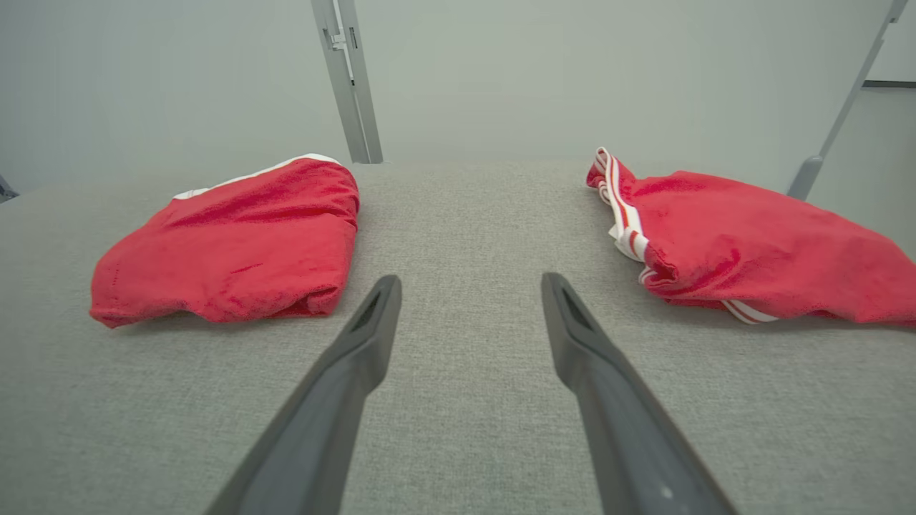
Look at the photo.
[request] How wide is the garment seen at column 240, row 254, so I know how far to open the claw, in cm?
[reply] That'd be about 16.9 cm.
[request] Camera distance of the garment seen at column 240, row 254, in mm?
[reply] 239 mm.
